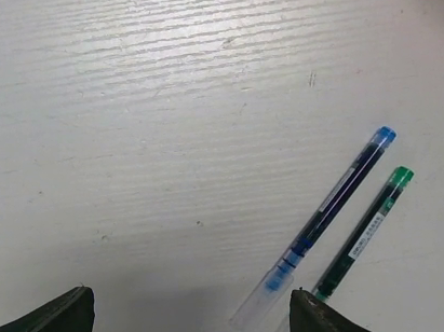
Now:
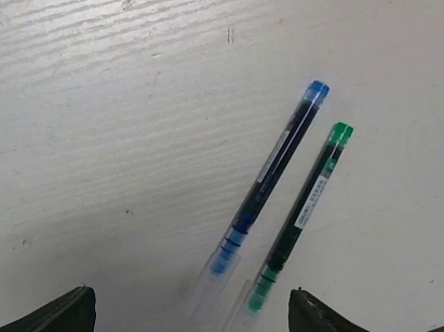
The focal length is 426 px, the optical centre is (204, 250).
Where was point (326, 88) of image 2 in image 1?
[393, 134]
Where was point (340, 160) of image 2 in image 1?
[398, 200]
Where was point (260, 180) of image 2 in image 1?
[322, 210]
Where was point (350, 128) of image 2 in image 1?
[411, 173]
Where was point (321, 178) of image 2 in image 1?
[378, 215]
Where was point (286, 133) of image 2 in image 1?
[351, 170]
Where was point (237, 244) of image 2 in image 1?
[293, 265]
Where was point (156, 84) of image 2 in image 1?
[241, 114]
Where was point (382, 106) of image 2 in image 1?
[443, 156]
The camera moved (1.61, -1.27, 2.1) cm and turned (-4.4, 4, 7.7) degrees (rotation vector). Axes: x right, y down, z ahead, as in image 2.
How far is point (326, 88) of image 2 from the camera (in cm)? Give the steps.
Same point in image 1: (393, 134)
Lens distortion: small
With the camera's turn undone = (393, 134) rotated by (4.4, -4, -7.7) degrees = (344, 79)
Parallax in x = 344 - 326 = 18 px
Pixels from centre = 344 - 204 = 140 px
Depth = (focal length * move right - pixels from centre * move ahead) / parallax = (426 * 1.61 - 140 * 2.1) / 18 = (685.86 - 294) / 18 = 391.86 / 18 = 21.8 cm
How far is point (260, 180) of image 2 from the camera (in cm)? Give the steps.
Same point in image 1: (322, 210)
Lens distortion: small
With the camera's turn undone = (322, 210) rotated by (4.4, -4, -7.7) degrees = (283, 164)
Parallax in x = 283 - 260 = 23 px
Pixels from centre = 283 - 204 = 79 px
Depth = (focal length * move right - pixels from centre * move ahead) / parallax = (426 * 1.61 - 79 * 2.1) / 23 = (685.86 - 165.9) / 23 = 519.96 / 23 = 22.6 cm
